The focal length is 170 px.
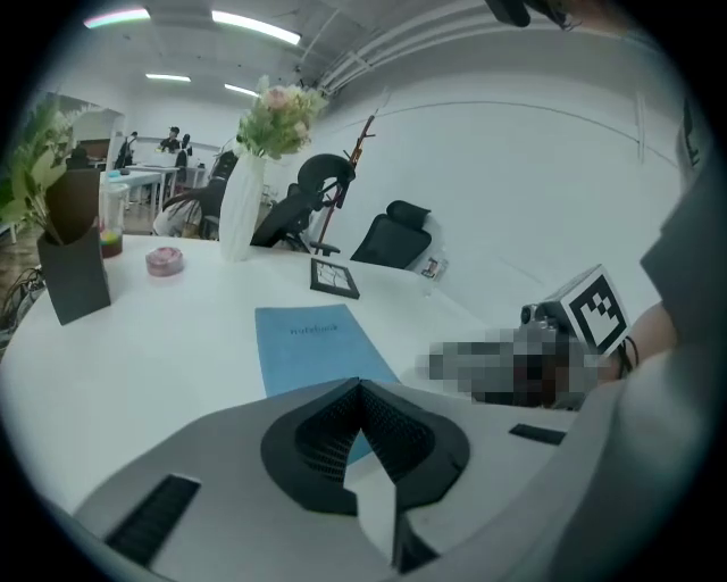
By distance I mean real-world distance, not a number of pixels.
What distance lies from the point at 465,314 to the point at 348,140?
2.650 meters

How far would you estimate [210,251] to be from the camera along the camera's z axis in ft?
0.949

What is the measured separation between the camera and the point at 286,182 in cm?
420.8

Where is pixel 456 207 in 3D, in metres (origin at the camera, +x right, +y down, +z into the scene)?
(0.595, -0.523, 0.930)

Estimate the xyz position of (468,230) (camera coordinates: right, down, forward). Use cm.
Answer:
(63.2, -35.6, 87.9)

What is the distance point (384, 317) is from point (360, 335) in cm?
11.3

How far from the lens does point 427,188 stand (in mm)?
1080

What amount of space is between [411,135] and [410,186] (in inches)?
21.98

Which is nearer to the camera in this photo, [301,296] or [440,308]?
[301,296]

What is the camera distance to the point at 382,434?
7.2 centimetres

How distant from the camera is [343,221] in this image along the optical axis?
187.3 cm

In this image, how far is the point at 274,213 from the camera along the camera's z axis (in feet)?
1.153

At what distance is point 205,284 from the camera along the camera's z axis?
8.36 inches

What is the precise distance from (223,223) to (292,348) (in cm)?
26.7

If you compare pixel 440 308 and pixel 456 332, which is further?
pixel 440 308

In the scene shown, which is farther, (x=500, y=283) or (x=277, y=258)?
(x=500, y=283)

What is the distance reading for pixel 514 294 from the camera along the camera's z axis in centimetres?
69.2
